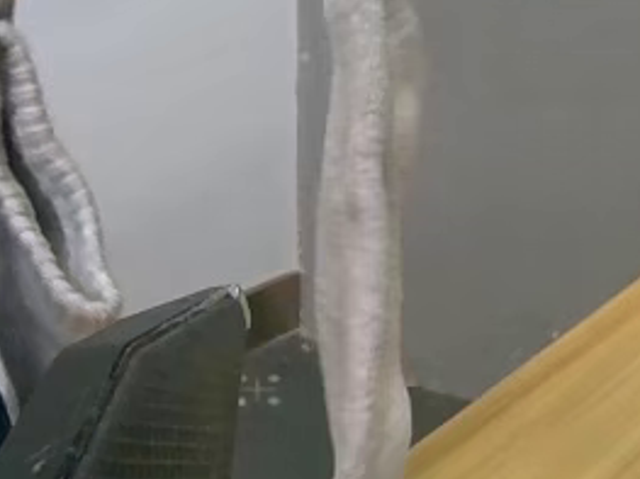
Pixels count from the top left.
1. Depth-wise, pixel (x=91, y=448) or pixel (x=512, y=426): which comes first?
Pixel (x=91, y=448).
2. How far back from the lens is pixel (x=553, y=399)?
385 mm.
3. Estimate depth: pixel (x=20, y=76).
210 mm.
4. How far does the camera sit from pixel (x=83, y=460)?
71 mm.
